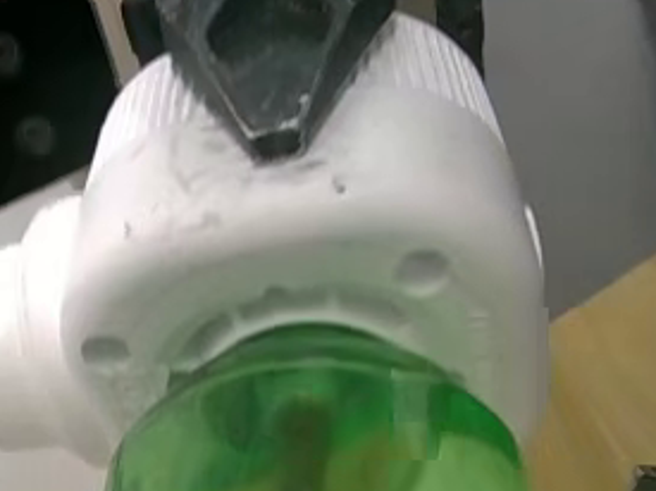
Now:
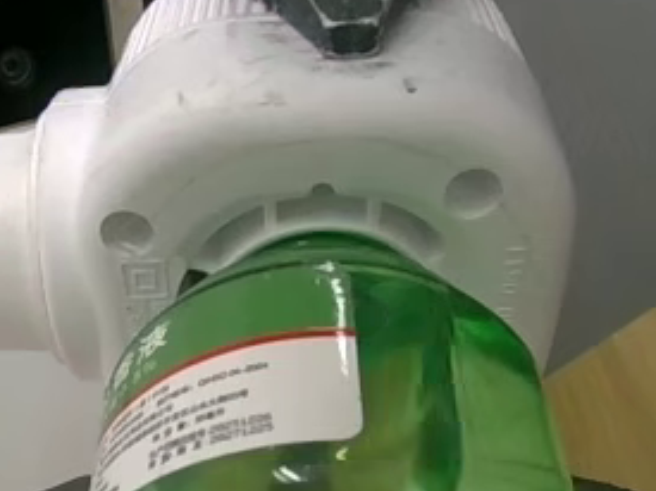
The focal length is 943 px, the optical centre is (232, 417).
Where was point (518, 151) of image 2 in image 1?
moved
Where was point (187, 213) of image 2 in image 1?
moved
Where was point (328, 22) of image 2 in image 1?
moved
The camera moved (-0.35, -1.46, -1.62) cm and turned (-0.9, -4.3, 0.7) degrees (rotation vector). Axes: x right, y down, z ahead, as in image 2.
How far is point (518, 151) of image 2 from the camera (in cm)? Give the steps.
Match in image 1: it moved, so can't triangulate
Depth by eye ≈ 9.0 cm
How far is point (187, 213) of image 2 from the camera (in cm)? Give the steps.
Match in image 1: it moved, so can't triangulate
Depth by eye ≈ 9.5 cm
